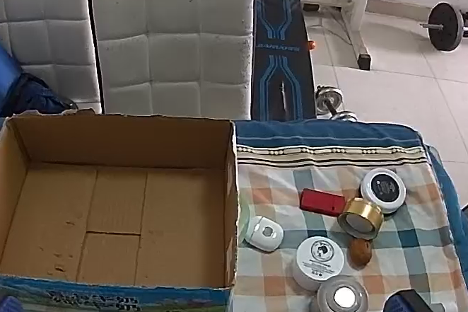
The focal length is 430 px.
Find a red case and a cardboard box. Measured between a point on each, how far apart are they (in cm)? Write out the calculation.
Red case: at (323, 203), depth ≈ 63.1 cm
Cardboard box: at (95, 213), depth ≈ 61.6 cm
Offset across the image ≈ 33.9 cm
Depth offset = 63.1 - 61.6 = 1.5 cm
Distance = √(offset across the image² + depth offset²) = √(33.9² + 1.5²) = 33.9 cm
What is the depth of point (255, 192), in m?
0.647
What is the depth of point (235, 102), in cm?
113.4
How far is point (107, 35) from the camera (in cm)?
99.5
